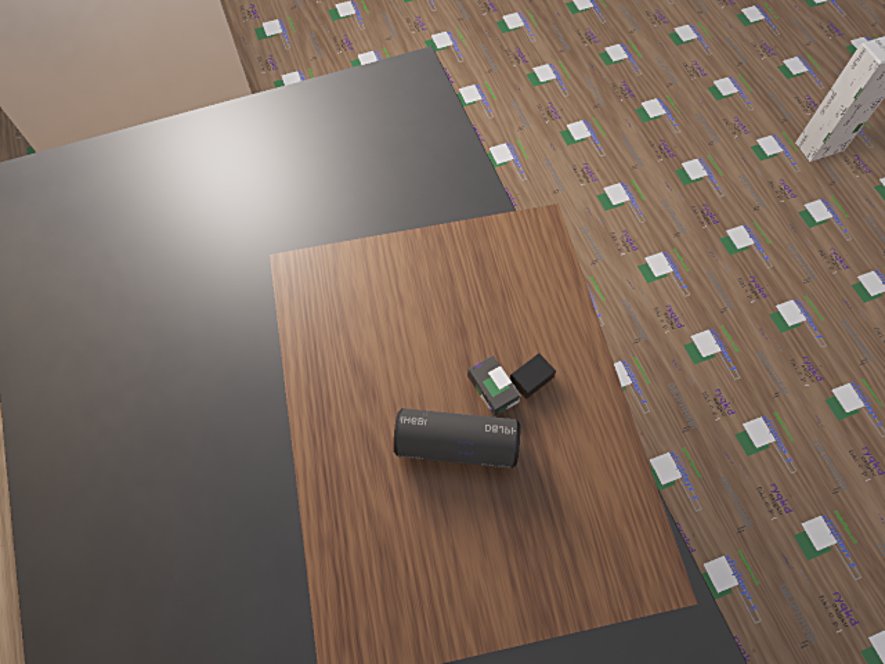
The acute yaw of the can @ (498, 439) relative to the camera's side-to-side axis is 6 degrees.
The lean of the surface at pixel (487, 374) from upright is 90 degrees.
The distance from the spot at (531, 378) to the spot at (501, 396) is 4.3 cm.
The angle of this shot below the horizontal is 64 degrees.
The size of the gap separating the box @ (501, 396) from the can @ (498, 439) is 1.1 cm.
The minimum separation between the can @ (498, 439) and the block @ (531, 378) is 3.8 cm.
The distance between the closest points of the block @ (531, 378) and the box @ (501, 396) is 0.5 cm.
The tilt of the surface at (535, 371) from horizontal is 0 degrees.
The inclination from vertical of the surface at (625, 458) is 90 degrees.
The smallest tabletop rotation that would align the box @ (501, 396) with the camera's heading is 30 degrees.
